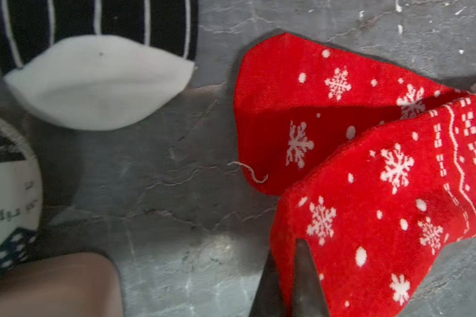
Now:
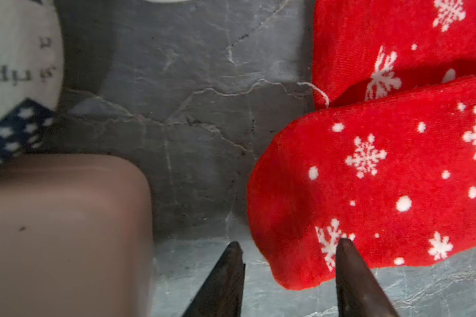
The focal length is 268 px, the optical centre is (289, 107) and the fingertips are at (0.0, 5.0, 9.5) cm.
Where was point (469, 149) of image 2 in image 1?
[387, 186]
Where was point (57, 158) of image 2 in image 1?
[40, 263]
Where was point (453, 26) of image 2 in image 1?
[344, 95]
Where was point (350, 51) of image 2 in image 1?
[267, 130]
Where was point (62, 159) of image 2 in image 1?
[44, 263]
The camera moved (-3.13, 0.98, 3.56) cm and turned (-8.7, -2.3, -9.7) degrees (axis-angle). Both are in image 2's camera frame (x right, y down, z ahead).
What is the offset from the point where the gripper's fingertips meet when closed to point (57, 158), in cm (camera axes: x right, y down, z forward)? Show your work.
Same point in image 1: (40, 263)
Lens distortion: small, but non-square pixels can throw off triangulation
Depth ≈ 8.3 cm
Right of the camera = (x - centre x) · depth / focal length = (57 - 289) · 8.3 / 268 = -7.2 cm
Down from the camera = (y - centre y) · depth / focal length = (158 - 107) · 8.3 / 268 = 1.6 cm
Offset = (right, down, depth) - fingertips = (-7.2, 1.6, 8.3) - (0.0, 5.0, 9.5) = (-7.2, -3.4, -1.2) cm
If I closed now, would that point be between the fingertips? no
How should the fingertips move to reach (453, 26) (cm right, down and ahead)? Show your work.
Same point in image 1: (344, 95)
Lens distortion: small
Without the rotation = (344, 95) rotated by (8.7, 2.3, 9.7) degrees = (361, 64)
Shift in x = 361 - 453 = -92 px
Pixels from centre = 361 - 289 = 72 px
Depth = (focal length · move right - pixels from centre · move ahead) / shift = (268 · (-3.13) - 72 · 3.56) / (-92) = (-838.84 - 256.32) / (-92) = -1095.16 / (-92) = 11.9 cm
Right of the camera ≈ 7.2 cm
Down from the camera ≈ -3.4 cm
Offset = (right, down, depth) - fingertips = (7.2, -3.4, 11.9) - (0.0, 5.0, 9.5) = (7.2, -8.4, 2.4) cm
If I closed now, would that point be between the fingertips? no
